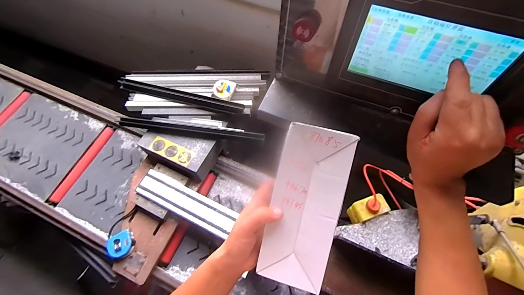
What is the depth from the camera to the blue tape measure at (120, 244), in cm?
72.1
